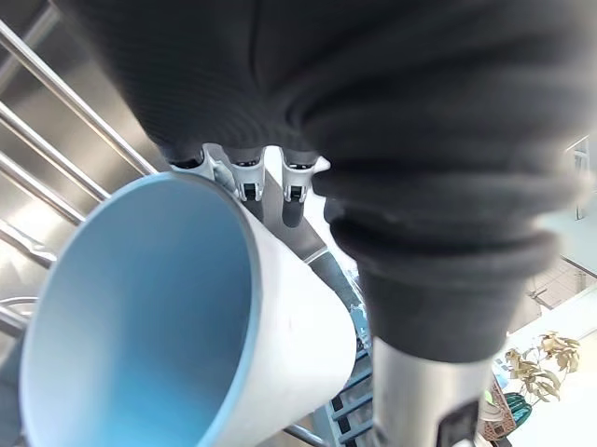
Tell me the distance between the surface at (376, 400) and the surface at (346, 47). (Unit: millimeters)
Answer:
89 millimeters
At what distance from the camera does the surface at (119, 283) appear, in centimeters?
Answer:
13.1 centimeters
